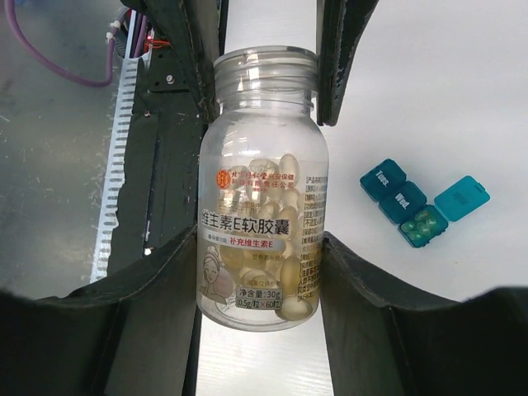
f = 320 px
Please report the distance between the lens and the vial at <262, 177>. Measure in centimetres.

10.1 centimetres

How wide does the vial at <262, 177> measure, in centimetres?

4.4 centimetres

